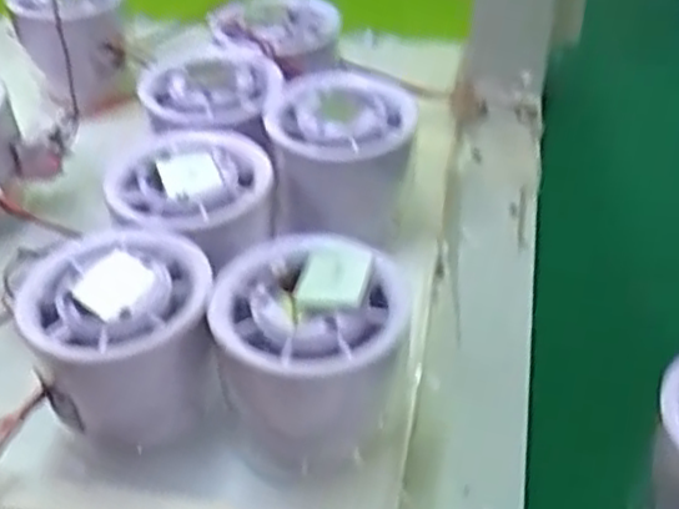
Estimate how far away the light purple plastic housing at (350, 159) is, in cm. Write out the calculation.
Edges: (340, 69), (340, 234)
Real size ~ 6.5 cm
Size in the image = 234 - 69 = 165 px
Focal length ~ 880 px
Distance from the camera = focal length * real size / size in the image = 880 * 6.5 / 165 = 34.7 cm
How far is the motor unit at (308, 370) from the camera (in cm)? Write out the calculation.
Edges: (303, 234), (303, 476)
Real size ~ 7.3 cm
Size in the image = 476 - 234 = 242 px
Distance from the camera = focal length * real size / size in the image = 880 * 7.3 / 242 = 26.5 cm
